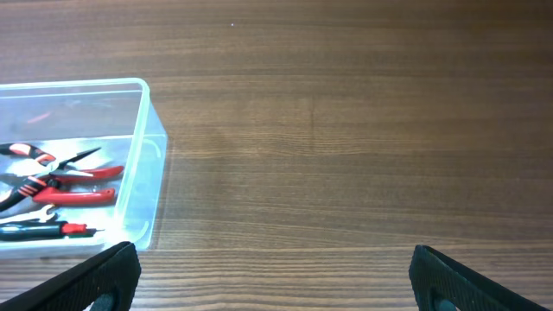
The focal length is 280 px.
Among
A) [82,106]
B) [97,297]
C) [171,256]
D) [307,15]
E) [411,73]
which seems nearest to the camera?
[97,297]

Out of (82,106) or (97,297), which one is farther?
(82,106)

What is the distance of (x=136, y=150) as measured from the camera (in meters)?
0.27

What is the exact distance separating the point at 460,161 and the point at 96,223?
46.4 centimetres

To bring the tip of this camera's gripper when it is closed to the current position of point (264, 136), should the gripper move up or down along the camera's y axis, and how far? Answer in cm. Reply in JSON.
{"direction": "up", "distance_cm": 5.9}

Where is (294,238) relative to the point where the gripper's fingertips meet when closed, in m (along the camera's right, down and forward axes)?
(0.023, 0.062, 0.226)

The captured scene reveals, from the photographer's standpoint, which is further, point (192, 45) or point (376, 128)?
point (192, 45)

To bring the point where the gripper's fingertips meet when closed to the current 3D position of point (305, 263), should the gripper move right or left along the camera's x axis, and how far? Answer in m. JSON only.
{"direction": "right", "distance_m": 0.035}

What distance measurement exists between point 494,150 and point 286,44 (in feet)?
1.15

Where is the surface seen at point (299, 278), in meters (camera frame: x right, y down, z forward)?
(0.027, 0.133, 0.301)

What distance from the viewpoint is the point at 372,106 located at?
1.352 ft

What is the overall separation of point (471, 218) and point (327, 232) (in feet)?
0.56

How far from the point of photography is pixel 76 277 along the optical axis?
6.7cm

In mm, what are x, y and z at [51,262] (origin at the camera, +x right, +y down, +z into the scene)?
(-251, 122, 314)

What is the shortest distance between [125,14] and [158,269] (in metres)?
0.49

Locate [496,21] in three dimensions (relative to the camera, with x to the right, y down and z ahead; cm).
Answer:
(40.2, -24.1, 50.2)

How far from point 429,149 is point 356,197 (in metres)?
0.13

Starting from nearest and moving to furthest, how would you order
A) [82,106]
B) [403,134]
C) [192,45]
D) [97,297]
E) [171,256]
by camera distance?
[97,297] → [171,256] → [82,106] → [403,134] → [192,45]

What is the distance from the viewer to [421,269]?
88mm

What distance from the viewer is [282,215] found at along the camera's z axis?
0.34 metres

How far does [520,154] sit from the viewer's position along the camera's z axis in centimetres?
36.8

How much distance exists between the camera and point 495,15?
1.675ft

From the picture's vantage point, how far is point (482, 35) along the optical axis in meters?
0.48

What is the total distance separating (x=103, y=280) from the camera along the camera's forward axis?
0.08 meters

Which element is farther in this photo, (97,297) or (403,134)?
(403,134)

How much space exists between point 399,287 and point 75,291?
12.19 inches

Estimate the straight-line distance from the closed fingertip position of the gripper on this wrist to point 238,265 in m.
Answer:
0.23
